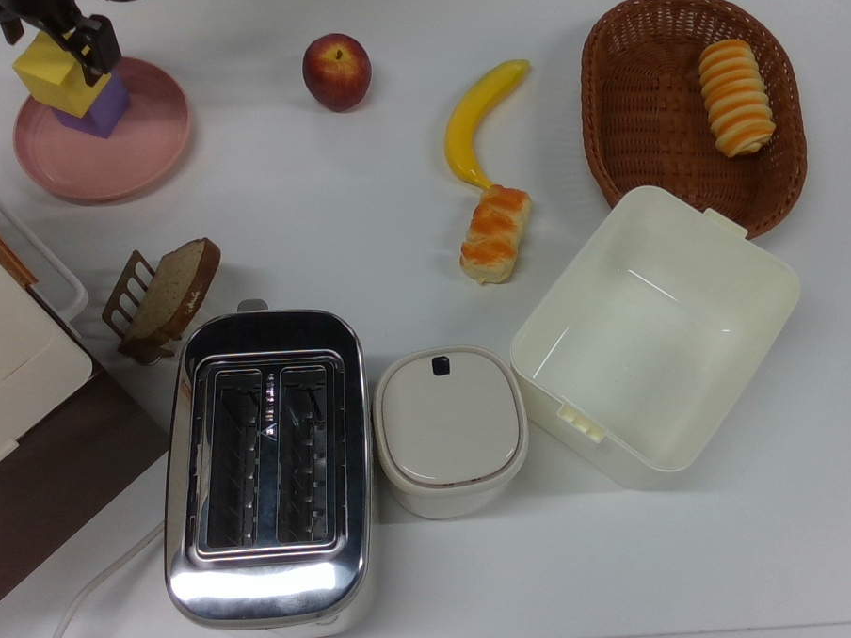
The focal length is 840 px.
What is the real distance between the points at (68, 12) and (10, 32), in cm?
12.2
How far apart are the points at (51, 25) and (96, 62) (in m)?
0.051
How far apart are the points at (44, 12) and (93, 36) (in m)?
0.045
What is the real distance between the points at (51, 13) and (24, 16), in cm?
2.3
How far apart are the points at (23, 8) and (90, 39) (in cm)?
6.2
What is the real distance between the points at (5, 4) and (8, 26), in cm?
11.0
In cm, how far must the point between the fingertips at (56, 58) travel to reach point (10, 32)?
4.8
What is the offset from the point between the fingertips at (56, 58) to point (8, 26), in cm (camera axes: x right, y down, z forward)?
-3.4, -2.4, -3.2
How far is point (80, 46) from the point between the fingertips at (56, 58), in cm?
7.5
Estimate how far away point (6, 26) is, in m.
0.853
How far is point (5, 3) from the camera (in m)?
0.758
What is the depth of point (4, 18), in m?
0.826
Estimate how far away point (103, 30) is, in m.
0.806
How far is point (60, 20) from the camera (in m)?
0.797
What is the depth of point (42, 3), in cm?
75.9
